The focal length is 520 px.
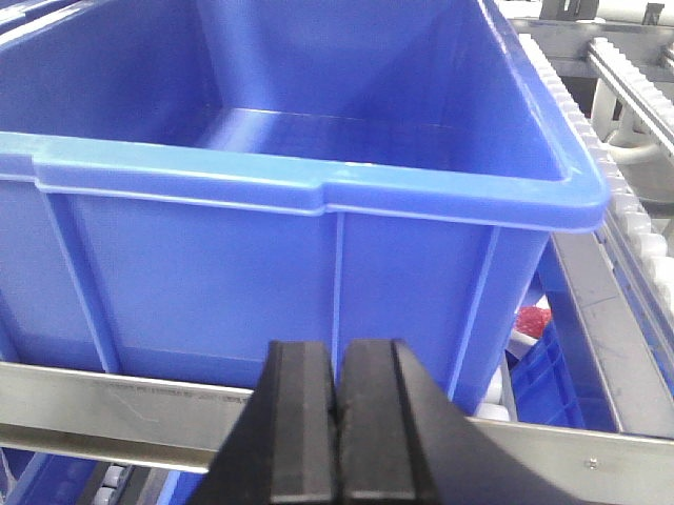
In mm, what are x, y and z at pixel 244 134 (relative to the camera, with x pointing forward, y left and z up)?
(632, 110, 123)

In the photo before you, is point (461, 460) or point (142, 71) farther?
point (142, 71)

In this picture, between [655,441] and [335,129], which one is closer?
[655,441]

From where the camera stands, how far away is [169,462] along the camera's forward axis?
339mm

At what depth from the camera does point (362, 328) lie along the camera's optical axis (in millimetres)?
279

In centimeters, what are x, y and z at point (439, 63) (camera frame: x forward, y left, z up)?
(61.4, -12.2, 20.2)

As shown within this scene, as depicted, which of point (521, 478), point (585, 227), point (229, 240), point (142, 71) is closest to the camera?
point (521, 478)

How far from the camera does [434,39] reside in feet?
1.972

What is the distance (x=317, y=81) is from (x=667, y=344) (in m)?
0.463

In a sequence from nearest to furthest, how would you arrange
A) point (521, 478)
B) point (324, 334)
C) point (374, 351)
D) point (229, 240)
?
point (521, 478) → point (374, 351) → point (229, 240) → point (324, 334)

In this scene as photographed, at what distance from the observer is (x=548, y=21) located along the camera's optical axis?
3.367ft

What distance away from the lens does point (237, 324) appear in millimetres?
286

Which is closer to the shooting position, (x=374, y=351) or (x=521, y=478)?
(x=521, y=478)

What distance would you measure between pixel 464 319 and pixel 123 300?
0.183 meters

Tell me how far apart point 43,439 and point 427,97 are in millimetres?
519

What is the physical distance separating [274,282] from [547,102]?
0.174m

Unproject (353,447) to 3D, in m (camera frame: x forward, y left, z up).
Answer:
(0.078, -0.003, -0.032)

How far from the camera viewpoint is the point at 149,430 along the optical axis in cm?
32.9

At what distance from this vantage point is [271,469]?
73mm

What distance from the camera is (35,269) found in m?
0.280

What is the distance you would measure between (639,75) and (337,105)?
1.799ft

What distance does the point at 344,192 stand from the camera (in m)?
0.217

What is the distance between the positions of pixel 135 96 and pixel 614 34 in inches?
36.42
